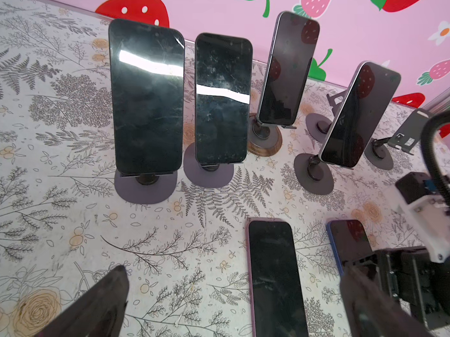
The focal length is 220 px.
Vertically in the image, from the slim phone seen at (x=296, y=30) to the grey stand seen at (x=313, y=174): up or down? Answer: down
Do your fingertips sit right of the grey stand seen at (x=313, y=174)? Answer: no
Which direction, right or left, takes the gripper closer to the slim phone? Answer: right
